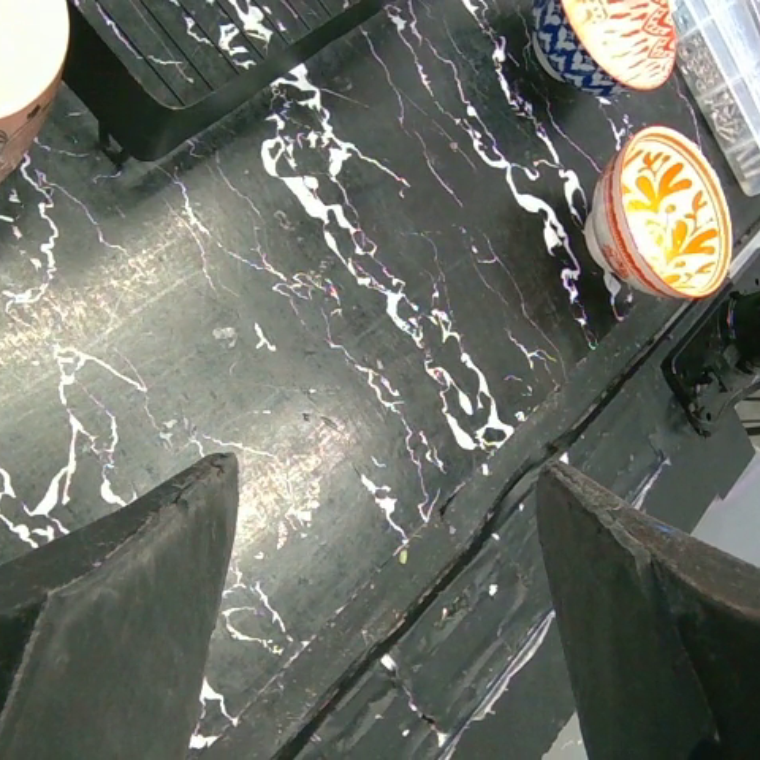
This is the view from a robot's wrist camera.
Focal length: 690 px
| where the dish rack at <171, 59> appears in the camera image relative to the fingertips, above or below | above |
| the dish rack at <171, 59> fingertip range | 0.280m |
